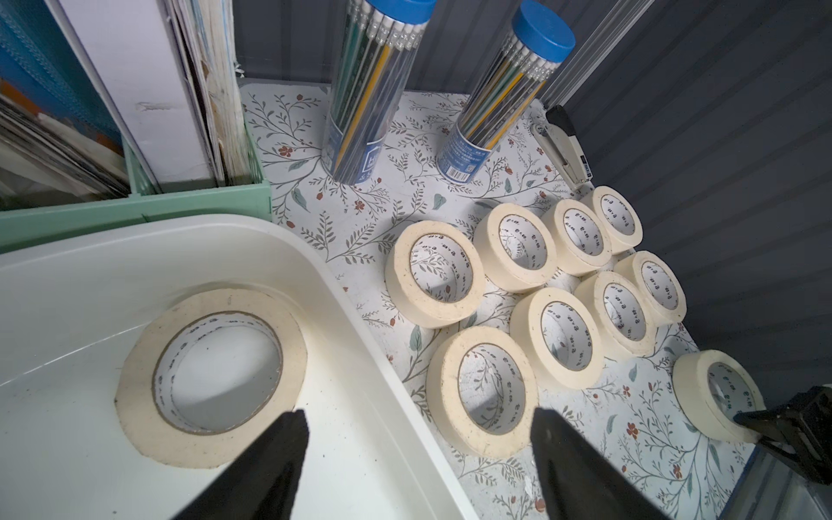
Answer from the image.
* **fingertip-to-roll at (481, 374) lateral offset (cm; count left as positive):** -7.5
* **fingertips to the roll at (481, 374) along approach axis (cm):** 17.8
